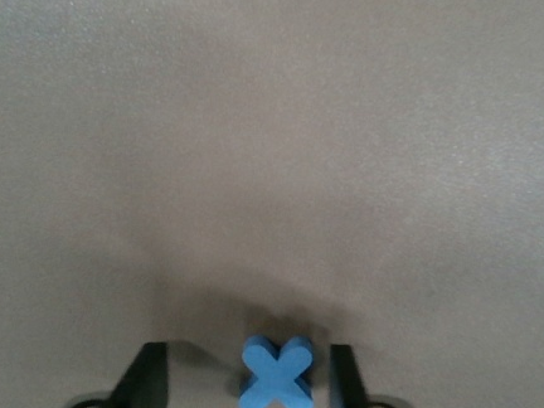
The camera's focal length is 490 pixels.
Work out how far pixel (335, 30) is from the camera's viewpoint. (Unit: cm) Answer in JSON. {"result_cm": 14.1}
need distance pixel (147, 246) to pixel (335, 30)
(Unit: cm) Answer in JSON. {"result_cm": 8.6}
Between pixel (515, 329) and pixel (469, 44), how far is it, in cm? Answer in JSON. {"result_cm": 9.1}
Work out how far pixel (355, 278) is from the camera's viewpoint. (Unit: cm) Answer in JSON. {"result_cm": 15.4}
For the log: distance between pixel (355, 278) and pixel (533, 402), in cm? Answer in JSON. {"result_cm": 7.5}
